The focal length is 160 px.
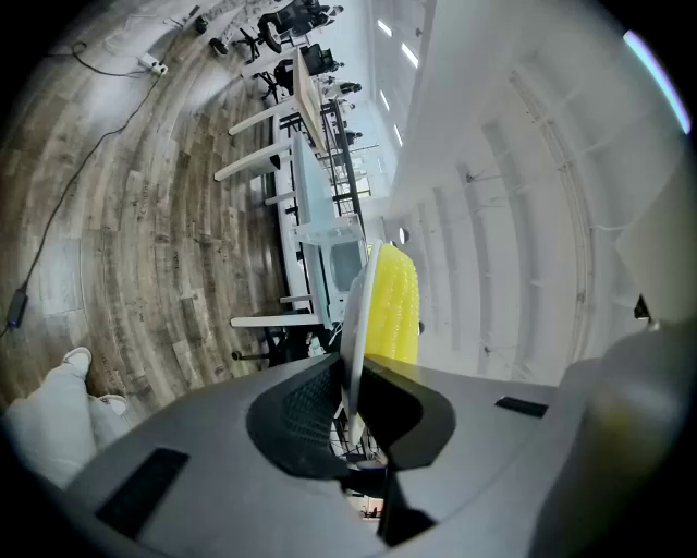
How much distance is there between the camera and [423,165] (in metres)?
3.364

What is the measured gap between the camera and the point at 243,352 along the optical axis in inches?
41.55

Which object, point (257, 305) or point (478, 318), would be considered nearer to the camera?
point (257, 305)

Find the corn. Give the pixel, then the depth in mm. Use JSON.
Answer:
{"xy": [393, 303], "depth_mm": 113}

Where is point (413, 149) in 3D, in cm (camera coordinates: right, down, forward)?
(139.9, -268.4, 285.7)

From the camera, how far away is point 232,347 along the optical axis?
97.2cm

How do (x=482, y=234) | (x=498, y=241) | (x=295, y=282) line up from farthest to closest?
(x=482, y=234) > (x=498, y=241) > (x=295, y=282)

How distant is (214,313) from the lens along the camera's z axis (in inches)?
34.74

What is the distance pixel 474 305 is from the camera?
3653 millimetres

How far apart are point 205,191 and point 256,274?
799 mm

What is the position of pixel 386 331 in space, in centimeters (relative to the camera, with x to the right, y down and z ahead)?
(2.6, 3.9, 10.8)

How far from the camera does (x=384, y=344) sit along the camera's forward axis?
10.6 cm

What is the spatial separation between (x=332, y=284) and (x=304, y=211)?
408 mm

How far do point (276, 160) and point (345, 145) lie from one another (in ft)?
2.916

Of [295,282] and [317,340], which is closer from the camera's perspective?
[317,340]

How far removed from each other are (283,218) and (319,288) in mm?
1411

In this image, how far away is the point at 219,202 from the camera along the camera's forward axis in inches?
38.90

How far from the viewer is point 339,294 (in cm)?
88.7

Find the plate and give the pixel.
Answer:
(356, 317)
